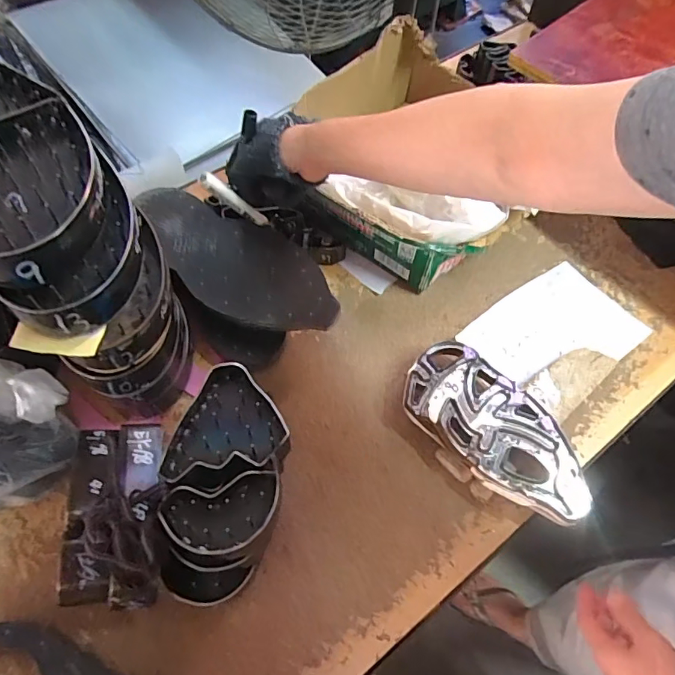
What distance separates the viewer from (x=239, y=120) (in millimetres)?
1489

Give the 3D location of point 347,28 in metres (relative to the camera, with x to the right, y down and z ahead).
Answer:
(0.019, -0.586, 0.906)

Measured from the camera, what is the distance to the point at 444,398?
503 mm

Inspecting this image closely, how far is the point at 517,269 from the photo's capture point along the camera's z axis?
62.9 centimetres

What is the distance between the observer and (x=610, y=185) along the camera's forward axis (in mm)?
273

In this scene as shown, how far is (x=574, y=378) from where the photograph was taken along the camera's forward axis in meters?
0.535

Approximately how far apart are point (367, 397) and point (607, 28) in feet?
1.836

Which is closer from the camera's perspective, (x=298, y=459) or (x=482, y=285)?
(x=298, y=459)

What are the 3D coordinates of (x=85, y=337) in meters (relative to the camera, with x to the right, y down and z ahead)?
(-0.195, 0.000, 0.371)

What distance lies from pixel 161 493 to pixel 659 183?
38.9cm

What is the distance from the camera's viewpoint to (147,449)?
42.3 cm

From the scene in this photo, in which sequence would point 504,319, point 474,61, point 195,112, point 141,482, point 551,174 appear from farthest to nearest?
point 195,112 > point 474,61 > point 504,319 > point 141,482 > point 551,174

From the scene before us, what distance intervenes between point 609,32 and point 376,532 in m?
0.667

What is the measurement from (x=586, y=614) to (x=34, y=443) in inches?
21.27

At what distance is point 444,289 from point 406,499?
0.265m

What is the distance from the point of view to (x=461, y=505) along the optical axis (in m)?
0.482

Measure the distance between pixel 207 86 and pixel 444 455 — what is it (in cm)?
138.7

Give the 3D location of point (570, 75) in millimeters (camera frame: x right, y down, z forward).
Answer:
(278, -313, 571)

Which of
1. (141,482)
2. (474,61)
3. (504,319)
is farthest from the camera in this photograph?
(474,61)

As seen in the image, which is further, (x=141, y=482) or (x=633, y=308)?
(x=633, y=308)

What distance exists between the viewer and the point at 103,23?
4.275ft

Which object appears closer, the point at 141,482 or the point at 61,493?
the point at 141,482

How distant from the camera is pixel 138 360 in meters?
0.414
